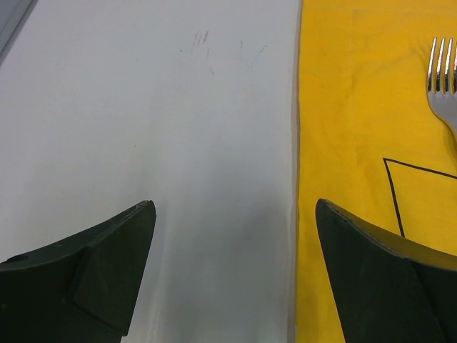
Query: Relative to the hand, does the fork at (441, 98) fall on the left or right?
Result: right
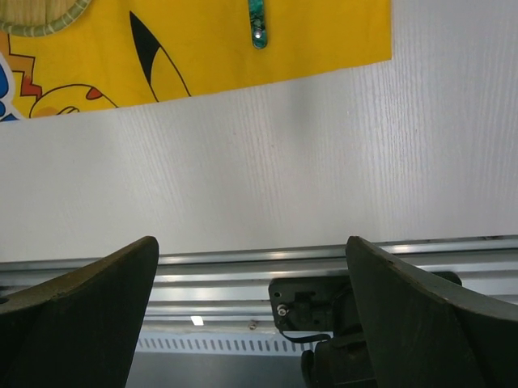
Query: Relative to the hand, does the yellow cloth at (85, 68) fall on the left or right?
Result: left
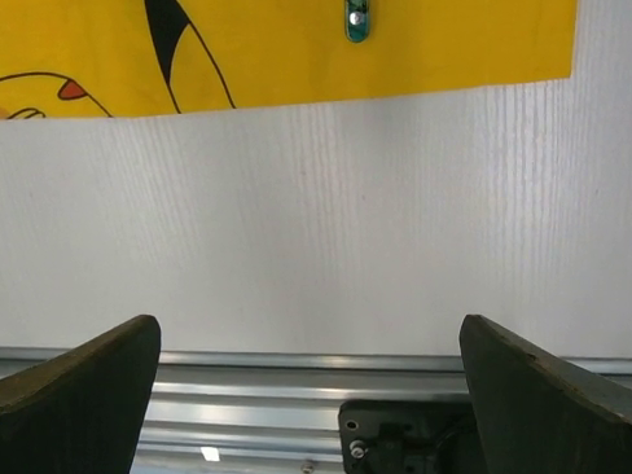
Query: Relative to the hand, does the yellow cloth at (469, 12) fall on the left or right?
Result: right
